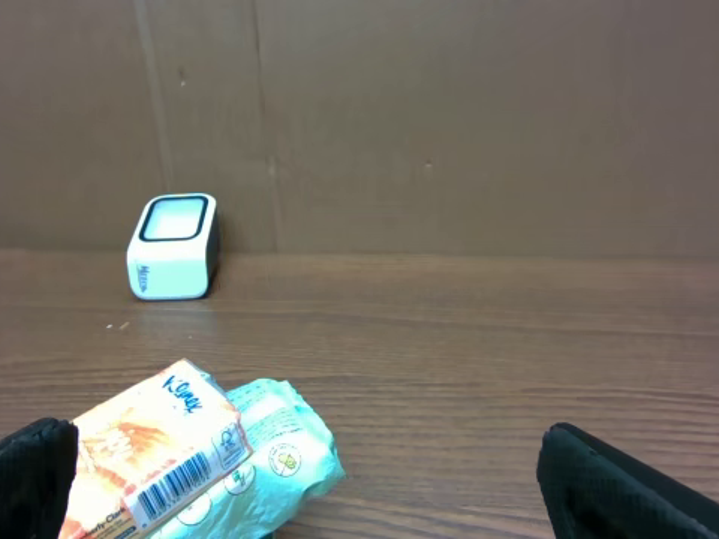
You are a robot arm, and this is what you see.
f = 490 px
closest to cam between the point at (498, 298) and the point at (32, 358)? The point at (32, 358)
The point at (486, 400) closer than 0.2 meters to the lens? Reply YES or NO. NO
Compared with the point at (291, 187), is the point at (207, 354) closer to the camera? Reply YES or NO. YES
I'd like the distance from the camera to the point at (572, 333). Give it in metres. 0.473 meters
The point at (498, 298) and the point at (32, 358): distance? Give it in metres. 0.471 meters
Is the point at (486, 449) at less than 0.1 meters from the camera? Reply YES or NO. NO
